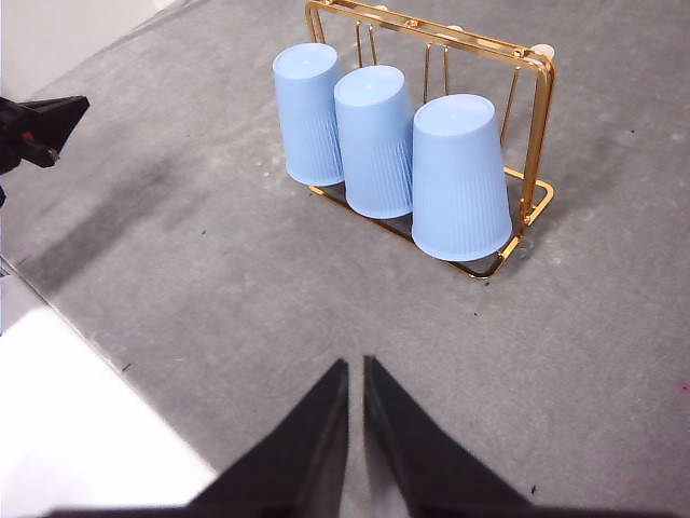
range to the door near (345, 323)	not in frame
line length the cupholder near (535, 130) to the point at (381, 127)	11.4 cm
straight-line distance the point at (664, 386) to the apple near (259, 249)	not in view
